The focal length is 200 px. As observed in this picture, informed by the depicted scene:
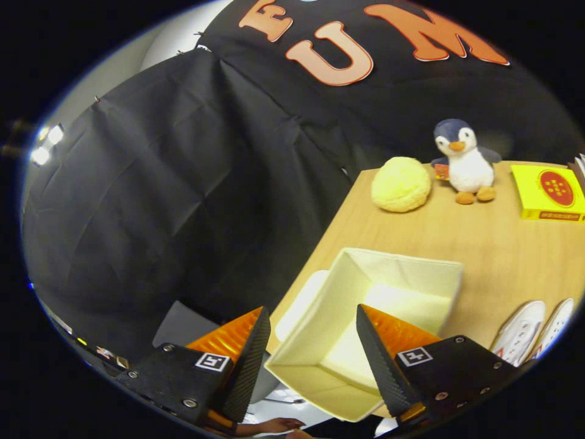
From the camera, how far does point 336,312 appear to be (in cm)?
29.0

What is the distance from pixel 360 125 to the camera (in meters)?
0.727

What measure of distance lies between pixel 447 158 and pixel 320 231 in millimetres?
770

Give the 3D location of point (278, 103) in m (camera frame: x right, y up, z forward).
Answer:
(-0.082, 0.637, 0.811)

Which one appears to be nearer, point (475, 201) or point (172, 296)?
point (475, 201)

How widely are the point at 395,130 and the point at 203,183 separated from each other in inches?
31.71

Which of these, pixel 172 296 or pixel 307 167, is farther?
pixel 307 167

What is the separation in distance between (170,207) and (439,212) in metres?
0.901

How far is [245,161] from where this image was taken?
846 mm

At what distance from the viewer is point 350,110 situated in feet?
2.245

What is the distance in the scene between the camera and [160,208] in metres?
0.685

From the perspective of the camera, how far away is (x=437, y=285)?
0.733 ft

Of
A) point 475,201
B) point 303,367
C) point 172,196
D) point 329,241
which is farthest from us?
point 172,196

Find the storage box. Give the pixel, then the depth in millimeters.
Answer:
[400,274], 268 millimeters

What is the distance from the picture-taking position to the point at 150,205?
2.170 ft

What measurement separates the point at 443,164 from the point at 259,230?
784 mm

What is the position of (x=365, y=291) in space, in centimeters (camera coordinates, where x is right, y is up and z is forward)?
(13.6, -15.5, 33.8)

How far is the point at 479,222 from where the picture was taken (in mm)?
286
